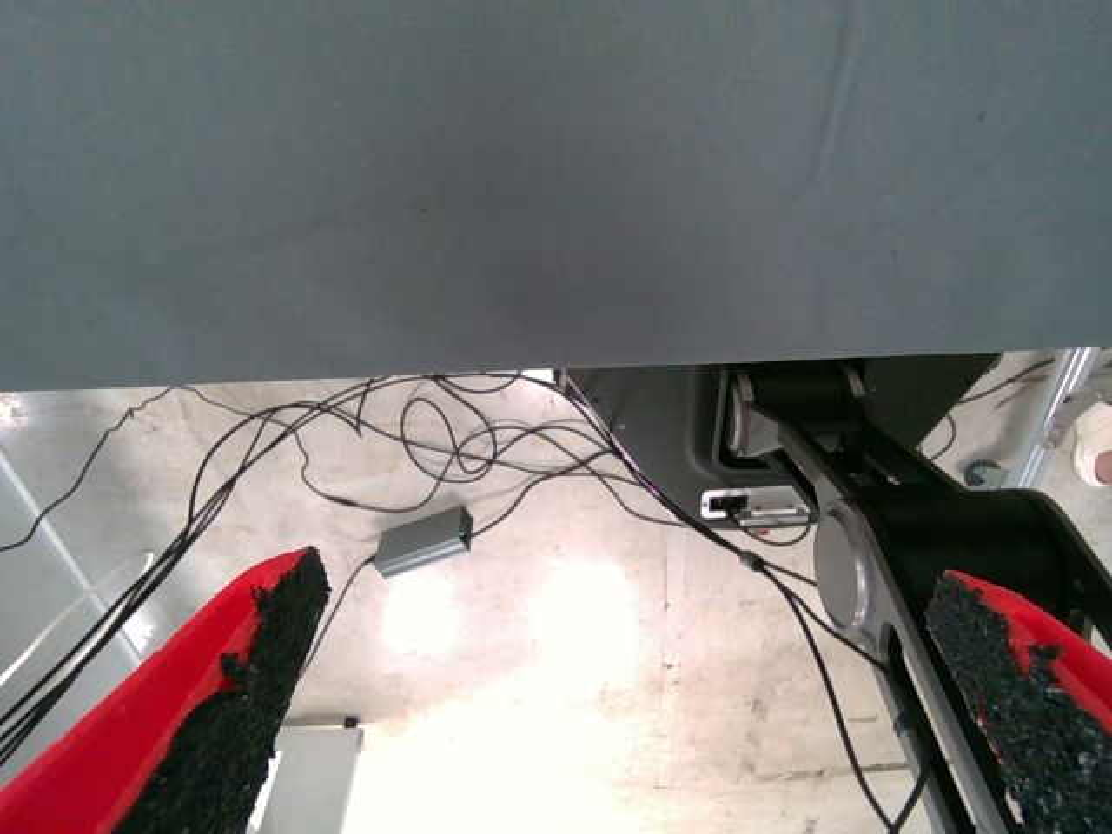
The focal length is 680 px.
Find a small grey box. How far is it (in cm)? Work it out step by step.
Pixel: (423, 542)
Edges: (375, 558), (471, 524)
Size in the image = sqrt((471 - 375)^2 + (558 - 524)^2) = 102 px
Real size: about 22.4 cm
Distance = focal length * real size / size in the image = 680 * 22.4 / 102 = 149.3 cm
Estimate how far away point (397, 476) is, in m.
1.414
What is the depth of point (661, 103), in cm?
19.8
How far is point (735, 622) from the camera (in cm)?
173.6
